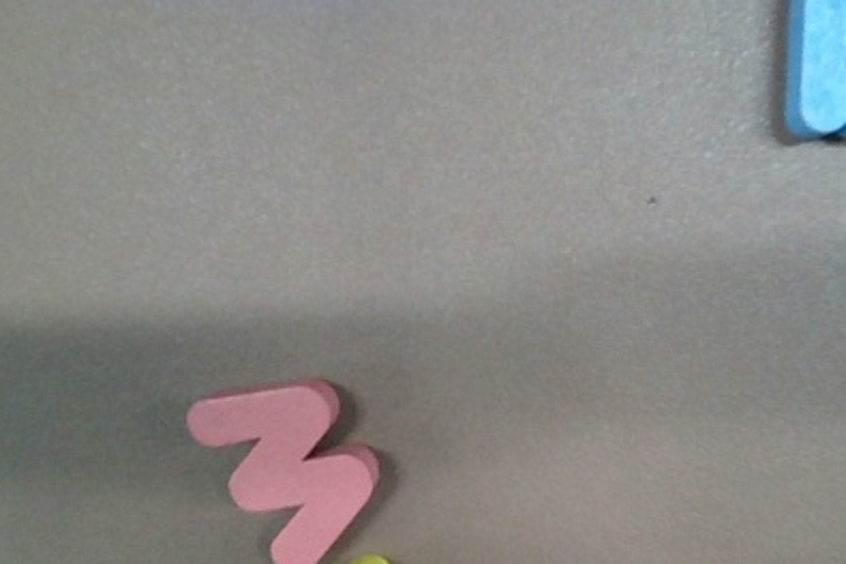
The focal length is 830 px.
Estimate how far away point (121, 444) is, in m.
0.158
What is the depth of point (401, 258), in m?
0.147
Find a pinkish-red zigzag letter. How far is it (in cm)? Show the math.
Pixel: (290, 468)
Edges: (250, 390), (342, 535)
Apparent span = √((342 − 250)² + (535 − 390)²) = 172 px
True span ≈ 3.1 cm
Depth = focal length × true span ÷ apparent span = 830 × 3.1 ÷ 172 = 15.0 cm
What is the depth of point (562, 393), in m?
0.148
